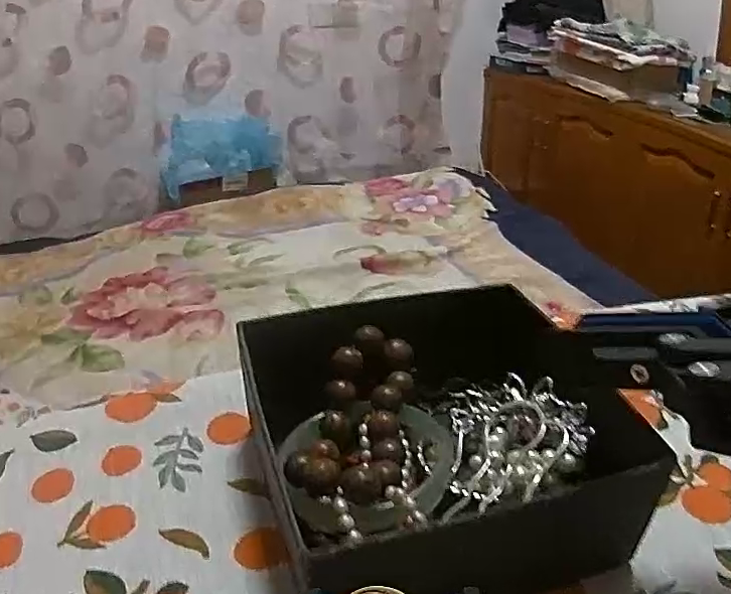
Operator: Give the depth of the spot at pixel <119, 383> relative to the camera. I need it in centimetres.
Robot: 80.2 cm
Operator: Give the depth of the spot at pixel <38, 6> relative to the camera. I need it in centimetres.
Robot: 157.4 cm
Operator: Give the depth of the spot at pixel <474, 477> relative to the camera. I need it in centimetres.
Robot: 23.3 cm
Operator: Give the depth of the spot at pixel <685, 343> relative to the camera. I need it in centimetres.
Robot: 14.2 cm
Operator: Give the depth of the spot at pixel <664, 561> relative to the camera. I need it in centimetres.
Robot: 20.8 cm
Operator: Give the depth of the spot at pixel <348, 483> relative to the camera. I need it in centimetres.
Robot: 20.8 cm
